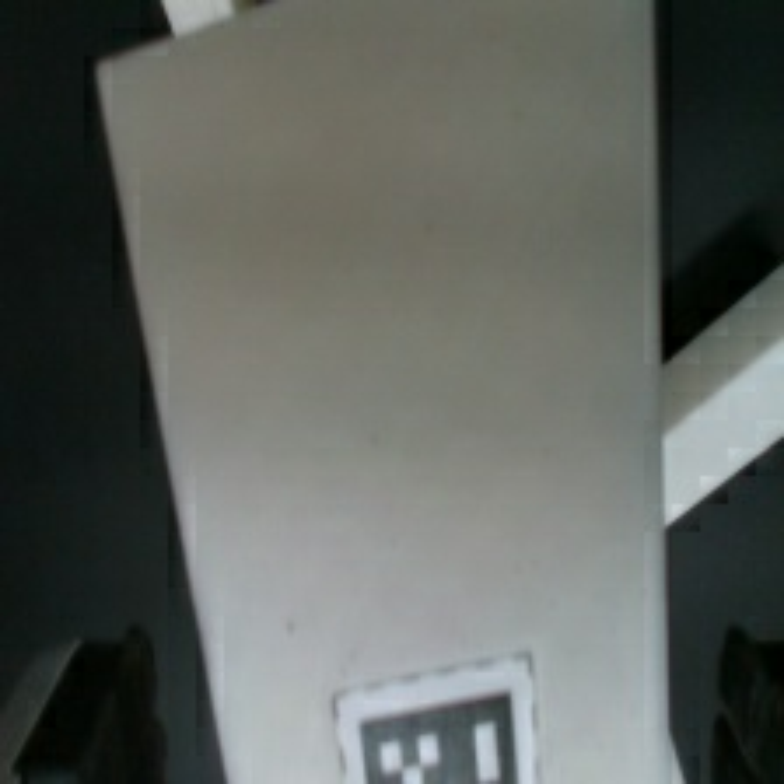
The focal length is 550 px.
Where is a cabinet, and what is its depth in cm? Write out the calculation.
Pixel: (404, 386)
Endpoints: (159, 399), (656, 387)
Span in the image = √((656 − 159)² + (399 − 387)²) = 497 px
True span ≈ 5.6 cm
Depth = focal length × true span / span in the image = 550 × 5.6 / 497 = 6.2 cm
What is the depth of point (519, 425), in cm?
6.2
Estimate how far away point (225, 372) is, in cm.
6.3
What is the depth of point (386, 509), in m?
0.065
